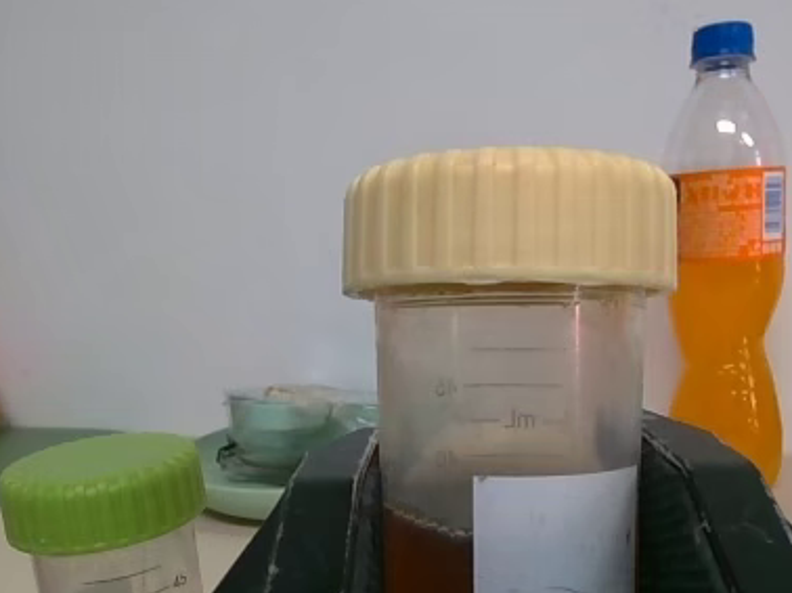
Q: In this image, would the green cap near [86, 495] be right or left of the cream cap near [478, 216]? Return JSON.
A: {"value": "left"}
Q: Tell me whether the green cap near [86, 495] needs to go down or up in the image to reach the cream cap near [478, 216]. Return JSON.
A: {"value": "up"}
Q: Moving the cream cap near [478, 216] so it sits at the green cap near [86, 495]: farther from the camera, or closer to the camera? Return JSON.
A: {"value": "farther"}
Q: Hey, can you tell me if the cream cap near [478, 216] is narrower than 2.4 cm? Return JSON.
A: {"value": true}
